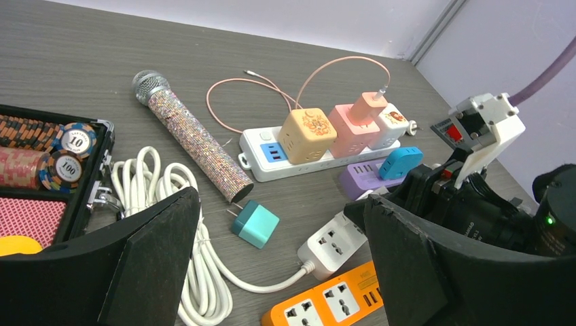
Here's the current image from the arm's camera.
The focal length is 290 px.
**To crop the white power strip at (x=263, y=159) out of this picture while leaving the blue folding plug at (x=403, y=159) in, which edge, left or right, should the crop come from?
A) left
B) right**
A

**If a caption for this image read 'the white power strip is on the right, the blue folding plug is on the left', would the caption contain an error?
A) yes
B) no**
A

